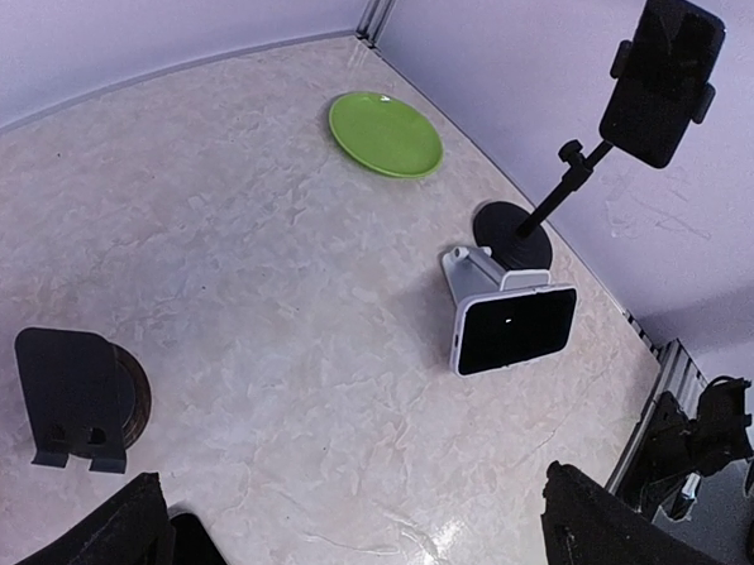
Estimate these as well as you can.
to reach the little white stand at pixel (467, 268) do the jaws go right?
yes
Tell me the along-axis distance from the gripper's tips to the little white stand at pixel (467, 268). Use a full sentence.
The fingertips would draw level with the little white stand at pixel (467, 268) after a forward move of 35.4 cm.
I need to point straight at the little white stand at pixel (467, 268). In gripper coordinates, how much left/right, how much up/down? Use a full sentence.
To line the gripper up with the little white stand at pixel (467, 268) in its own frame, it should move 12.3 cm to the right and 10.5 cm down.
